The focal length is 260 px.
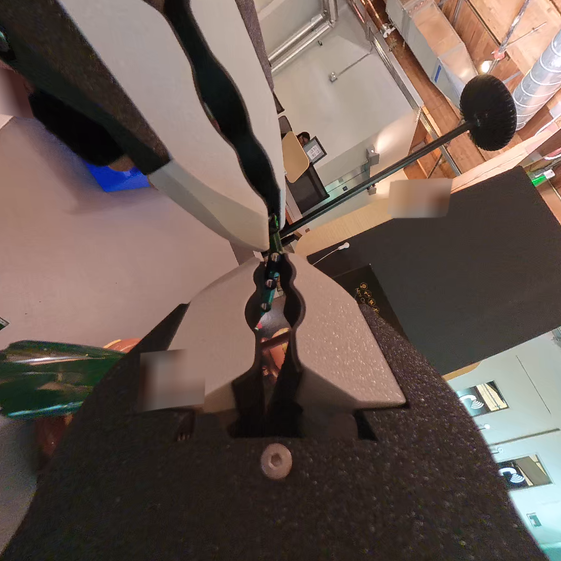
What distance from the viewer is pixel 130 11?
6.5 centimetres

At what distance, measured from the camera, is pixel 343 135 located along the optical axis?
15.752 feet

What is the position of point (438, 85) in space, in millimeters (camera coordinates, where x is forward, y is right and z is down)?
(3035, 1836, -2258)

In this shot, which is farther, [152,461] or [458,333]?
[458,333]

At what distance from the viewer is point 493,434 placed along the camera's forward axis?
398.4 cm

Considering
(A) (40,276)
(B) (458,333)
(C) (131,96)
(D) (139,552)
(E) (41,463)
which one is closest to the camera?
(D) (139,552)

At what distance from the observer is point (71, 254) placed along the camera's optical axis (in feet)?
0.847

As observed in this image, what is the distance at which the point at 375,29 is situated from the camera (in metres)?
4.331

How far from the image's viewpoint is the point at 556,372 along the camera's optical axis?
374.1 centimetres

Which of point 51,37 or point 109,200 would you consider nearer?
point 51,37

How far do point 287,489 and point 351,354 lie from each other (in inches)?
1.51

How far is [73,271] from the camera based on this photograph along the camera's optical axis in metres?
0.252

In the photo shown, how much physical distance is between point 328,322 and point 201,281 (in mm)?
390

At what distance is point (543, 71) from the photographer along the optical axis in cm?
185.0

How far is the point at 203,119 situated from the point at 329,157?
5376 mm

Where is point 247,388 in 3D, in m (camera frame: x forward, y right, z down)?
(0.070, -0.009, 0.029)

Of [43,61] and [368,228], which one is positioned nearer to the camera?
[43,61]

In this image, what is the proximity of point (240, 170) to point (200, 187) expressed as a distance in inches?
0.72

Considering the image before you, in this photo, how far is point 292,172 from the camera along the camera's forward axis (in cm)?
207.2

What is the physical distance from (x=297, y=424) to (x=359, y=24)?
6.729 metres

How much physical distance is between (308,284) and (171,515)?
7.7 centimetres

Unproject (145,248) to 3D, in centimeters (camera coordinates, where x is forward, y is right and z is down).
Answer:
(35.7, -18.5, -4.4)

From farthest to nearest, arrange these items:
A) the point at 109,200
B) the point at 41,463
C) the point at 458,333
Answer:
the point at 458,333
the point at 109,200
the point at 41,463
